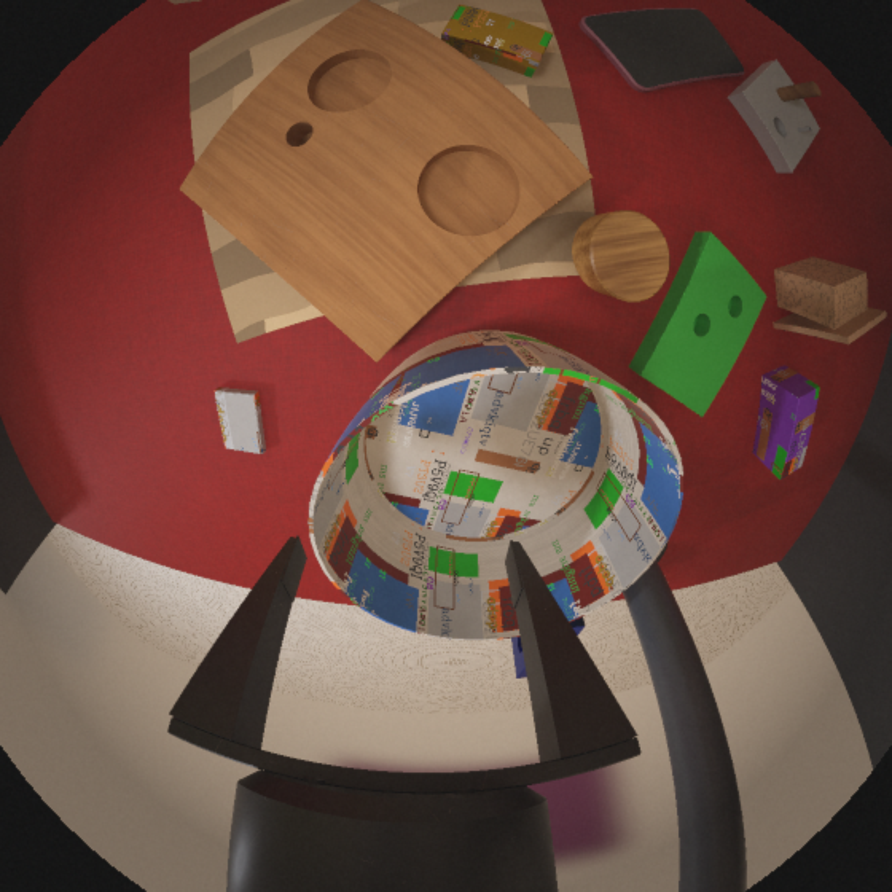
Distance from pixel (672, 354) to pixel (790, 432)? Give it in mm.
163

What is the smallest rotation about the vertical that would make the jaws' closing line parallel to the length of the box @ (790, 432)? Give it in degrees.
65

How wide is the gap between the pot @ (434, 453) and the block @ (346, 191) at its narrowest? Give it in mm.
11

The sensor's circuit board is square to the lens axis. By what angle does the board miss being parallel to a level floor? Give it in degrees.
32

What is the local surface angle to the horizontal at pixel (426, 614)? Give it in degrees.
87

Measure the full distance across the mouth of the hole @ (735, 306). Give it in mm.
18

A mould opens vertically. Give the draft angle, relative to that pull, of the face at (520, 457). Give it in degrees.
90

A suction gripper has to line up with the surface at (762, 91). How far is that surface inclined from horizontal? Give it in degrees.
0

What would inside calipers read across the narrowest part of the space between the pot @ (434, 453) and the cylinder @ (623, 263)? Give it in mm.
44

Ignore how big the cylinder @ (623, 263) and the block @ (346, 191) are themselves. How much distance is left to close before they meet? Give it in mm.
21

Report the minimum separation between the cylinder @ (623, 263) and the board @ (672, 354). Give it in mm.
27

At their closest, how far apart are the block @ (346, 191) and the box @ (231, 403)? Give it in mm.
89

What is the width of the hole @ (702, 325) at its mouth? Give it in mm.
18

